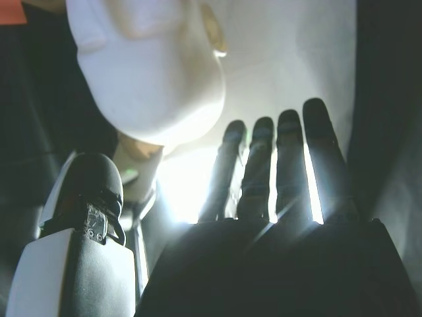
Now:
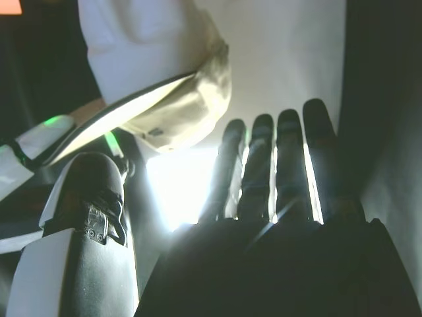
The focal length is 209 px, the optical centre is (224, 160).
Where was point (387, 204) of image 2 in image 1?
[407, 201]
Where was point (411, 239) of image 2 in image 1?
out of view
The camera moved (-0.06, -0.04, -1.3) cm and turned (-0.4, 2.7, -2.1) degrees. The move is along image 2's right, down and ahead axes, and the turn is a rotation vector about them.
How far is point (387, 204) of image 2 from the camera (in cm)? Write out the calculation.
Match in image 1: (407, 201)
Lens distortion: too large to triangulate
Estimated depth ≈ 57.2 cm
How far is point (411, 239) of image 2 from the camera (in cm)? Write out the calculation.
Match in image 1: out of view, so can't triangulate
Estimated depth ≈ 51.0 cm
